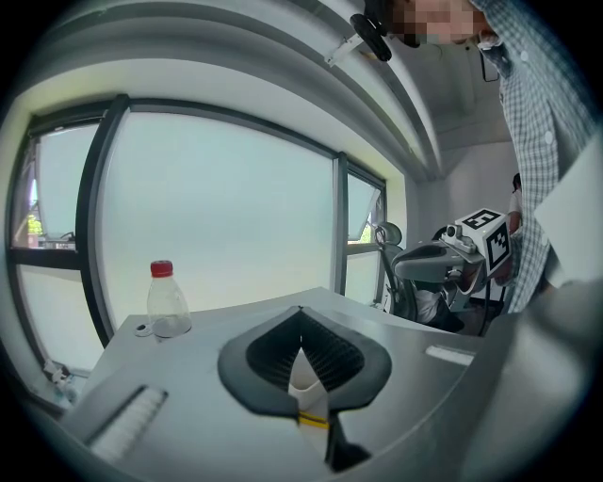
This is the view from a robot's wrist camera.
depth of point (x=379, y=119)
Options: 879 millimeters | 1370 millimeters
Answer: 879 millimeters
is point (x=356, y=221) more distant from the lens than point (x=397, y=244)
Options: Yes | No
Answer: Yes
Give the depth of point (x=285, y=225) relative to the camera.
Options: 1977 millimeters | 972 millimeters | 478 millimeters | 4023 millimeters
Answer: 972 millimeters
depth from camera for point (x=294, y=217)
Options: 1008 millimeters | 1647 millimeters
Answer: 1008 millimeters
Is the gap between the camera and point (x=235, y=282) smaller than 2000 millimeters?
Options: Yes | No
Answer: Yes
